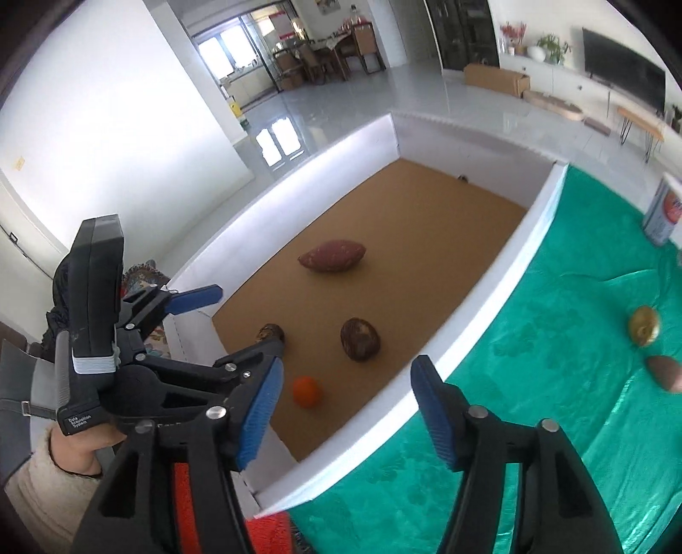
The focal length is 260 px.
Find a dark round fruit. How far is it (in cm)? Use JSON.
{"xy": [361, 341], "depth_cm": 24.7}
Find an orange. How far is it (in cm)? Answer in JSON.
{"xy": [306, 391], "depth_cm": 24.2}
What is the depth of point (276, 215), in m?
0.353
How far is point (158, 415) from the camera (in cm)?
9.4
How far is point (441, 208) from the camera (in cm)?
33.4
